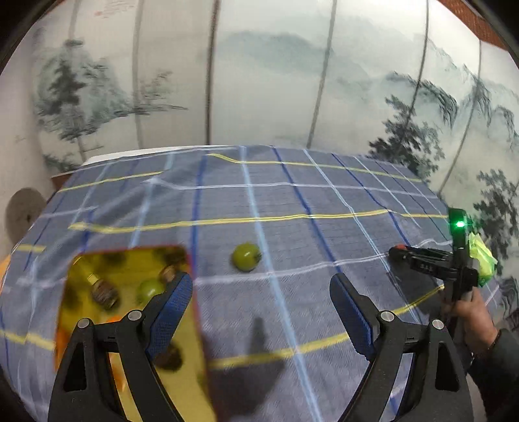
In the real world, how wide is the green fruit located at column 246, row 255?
0.035 m

